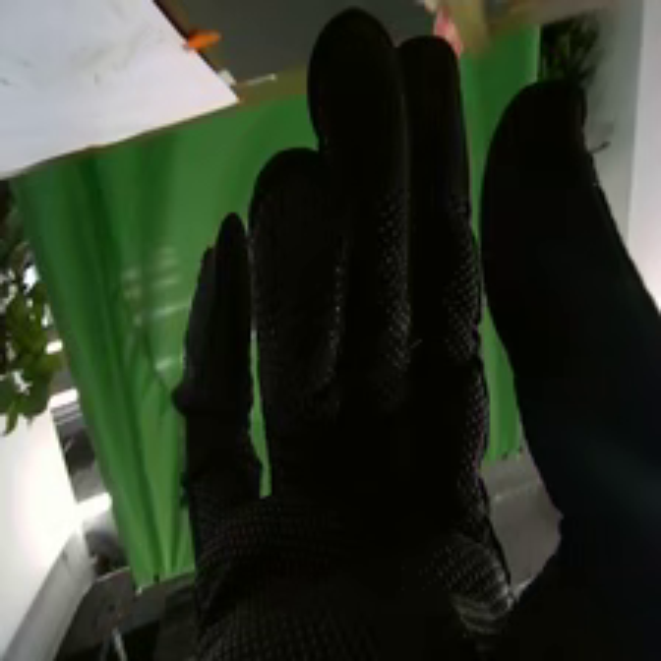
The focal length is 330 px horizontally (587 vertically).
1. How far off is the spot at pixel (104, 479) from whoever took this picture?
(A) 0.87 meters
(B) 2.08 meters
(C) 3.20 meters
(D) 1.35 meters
(D)
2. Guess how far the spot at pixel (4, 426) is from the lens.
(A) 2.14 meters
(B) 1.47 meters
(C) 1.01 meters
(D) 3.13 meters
(A)
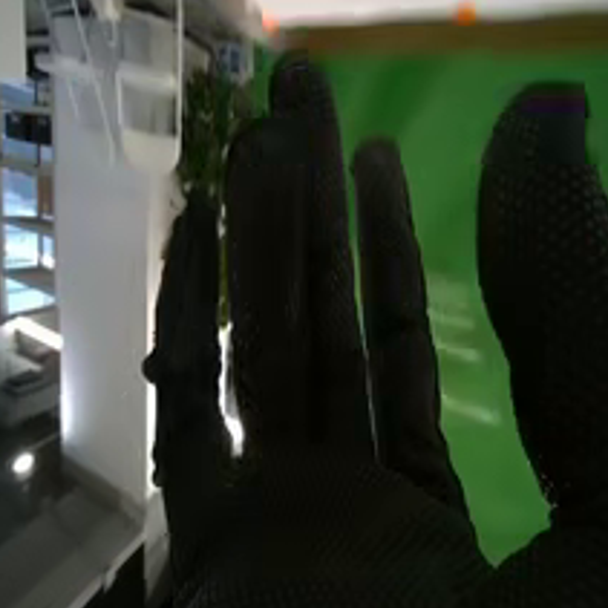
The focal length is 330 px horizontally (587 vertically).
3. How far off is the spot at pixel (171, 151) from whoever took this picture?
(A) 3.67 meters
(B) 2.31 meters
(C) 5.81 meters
(B)
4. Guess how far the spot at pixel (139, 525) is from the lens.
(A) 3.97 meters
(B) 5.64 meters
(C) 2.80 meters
(C)
